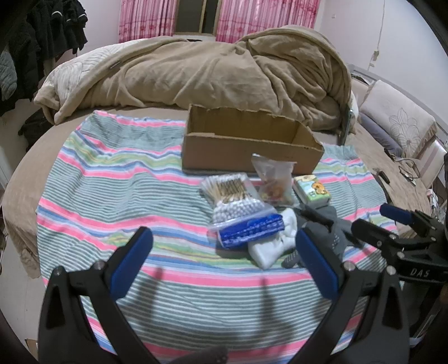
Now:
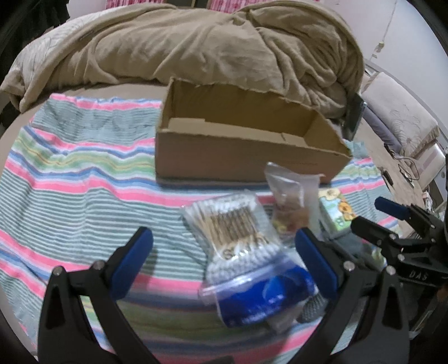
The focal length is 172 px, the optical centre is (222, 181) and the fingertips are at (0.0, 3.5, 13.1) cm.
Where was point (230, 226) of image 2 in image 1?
[228, 189]
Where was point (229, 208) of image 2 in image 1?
[228, 179]
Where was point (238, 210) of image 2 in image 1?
[233, 180]
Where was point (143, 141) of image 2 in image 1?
[171, 148]
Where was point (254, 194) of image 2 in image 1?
[246, 174]
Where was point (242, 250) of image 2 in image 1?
[234, 199]
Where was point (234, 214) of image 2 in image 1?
[231, 182]
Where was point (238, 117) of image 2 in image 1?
[238, 131]
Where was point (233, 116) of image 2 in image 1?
[234, 130]
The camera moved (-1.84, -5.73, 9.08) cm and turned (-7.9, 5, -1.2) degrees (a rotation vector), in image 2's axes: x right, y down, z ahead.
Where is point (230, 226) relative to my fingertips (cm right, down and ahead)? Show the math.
Match in image 1: (228, 189)
Lens distortion: small
Corrected for the turn = (228, 189) rotated by (7.9, -5, 1.2) degrees = (213, 165)
Parallax in y = 165 - 226 = -61 px
Pixels from centre = 165 - 181 = -16 px
Depth = (focal length * move down - pixels from centre * move ahead) / parallax = (172 * (-5.73) - (-16) * 9.08) / (-61) = (-985.56 - (-145.28)) / (-61) = -840.28 / (-61) = 13.8 cm
Right of the camera = (x - centre x) * depth / focal length = (230 - 222) * 13.8 / 172 = 0.6 cm
Down from the camera = (y - centre y) * depth / focal length = (226 - 181) * 13.8 / 172 = 3.6 cm
Offset = (right, down, depth) - fingertips = (0.6, 3.6, 13.8) - (0.0, 3.5, 13.1) = (0.6, 0.1, 0.7) cm
Is that point where the fingertips would close? maybe
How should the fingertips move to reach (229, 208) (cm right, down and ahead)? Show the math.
Match in image 1: (228, 179)
Lens distortion: small
Corrected for the turn = (228, 179) rotated by (7.9, -5, 1.2) degrees = (213, 155)
Parallax in y = 155 - 208 = -53 px
Pixels from centre = 155 - 181 = -26 px
Depth = (focal length * move down - pixels from centre * move ahead) / parallax = (172 * (-5.73) - (-26) * 9.08) / (-53) = (-985.56 - (-236.08)) / (-53) = -749.48 / (-53) = 14.1 cm
Right of the camera = (x - centre x) * depth / focal length = (229 - 222) * 14.1 / 172 = 0.6 cm
Down from the camera = (y - centre y) * depth / focal length = (208 - 181) * 14.1 / 172 = 2.2 cm
Offset = (right, down, depth) - fingertips = (0.6, 2.2, 14.1) - (0.0, 3.5, 13.1) = (0.6, -1.3, 1.0) cm
Is that point where the fingertips would close? maybe
